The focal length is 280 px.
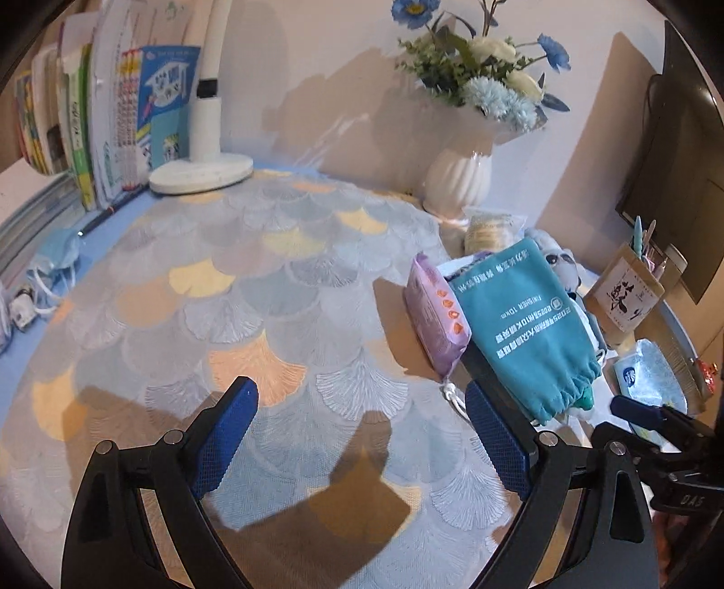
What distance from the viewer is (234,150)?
1.232ft

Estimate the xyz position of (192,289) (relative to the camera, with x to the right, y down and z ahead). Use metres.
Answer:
(-0.119, -0.009, 0.173)

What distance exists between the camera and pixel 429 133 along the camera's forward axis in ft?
1.205

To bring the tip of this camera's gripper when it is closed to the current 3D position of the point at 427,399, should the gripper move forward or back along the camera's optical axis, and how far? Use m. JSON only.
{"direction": "forward", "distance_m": 0.030}

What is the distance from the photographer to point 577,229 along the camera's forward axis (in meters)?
0.461

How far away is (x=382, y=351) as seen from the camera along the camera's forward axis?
0.179m

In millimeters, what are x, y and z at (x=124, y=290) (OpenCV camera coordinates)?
(-175, -9, 153)

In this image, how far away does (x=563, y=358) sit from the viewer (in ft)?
0.489

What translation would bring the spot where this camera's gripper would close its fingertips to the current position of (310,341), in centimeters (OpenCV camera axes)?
(-3.0, -1.0, 4.0)

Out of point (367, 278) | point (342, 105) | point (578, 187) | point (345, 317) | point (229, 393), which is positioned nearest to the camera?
point (229, 393)

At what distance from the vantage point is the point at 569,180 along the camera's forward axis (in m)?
0.387

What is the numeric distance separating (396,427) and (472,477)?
5.6 cm

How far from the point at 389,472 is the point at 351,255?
0.590 feet

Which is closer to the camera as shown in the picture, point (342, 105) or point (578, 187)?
point (342, 105)

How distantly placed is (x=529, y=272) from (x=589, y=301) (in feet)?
0.683

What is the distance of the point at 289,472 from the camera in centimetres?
11.2

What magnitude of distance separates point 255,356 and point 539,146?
524 mm

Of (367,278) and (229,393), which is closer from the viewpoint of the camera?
(229,393)

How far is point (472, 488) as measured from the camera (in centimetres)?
12.1

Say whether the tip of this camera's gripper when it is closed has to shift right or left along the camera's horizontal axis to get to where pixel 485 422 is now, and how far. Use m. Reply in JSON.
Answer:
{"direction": "right", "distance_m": 0.047}

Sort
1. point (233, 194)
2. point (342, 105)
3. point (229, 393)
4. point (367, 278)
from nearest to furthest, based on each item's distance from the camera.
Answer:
1. point (229, 393)
2. point (367, 278)
3. point (233, 194)
4. point (342, 105)

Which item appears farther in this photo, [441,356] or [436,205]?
[436,205]

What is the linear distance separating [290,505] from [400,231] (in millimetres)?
277

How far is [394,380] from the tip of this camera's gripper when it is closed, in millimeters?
43

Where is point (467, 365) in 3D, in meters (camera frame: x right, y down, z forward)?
(0.078, 0.045, 0.186)

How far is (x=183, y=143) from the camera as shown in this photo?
1.108 feet

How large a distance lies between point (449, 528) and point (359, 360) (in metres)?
0.115
